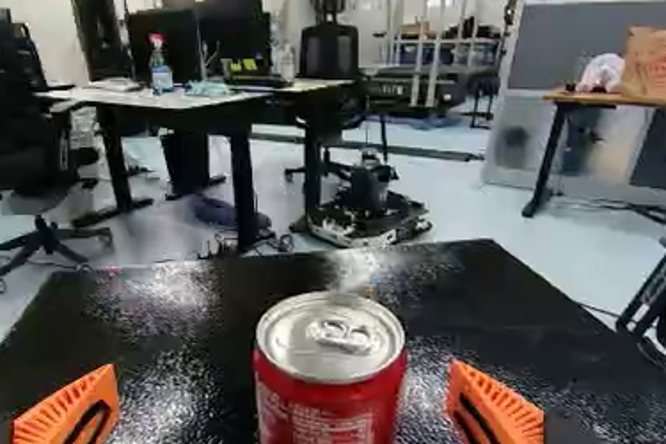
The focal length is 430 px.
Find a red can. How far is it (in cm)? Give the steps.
Location: (327, 348)
Opposite edges: (260, 424), (395, 424)
Size in pixels = 395 − 260 = 135 px
Real size ≈ 4.9 cm
Distance = focal length × real size ÷ size in pixels = 430 × 4.9 ÷ 135 = 15.6 cm
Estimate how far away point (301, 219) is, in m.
2.571
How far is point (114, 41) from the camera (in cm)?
369.9
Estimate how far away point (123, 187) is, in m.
2.787
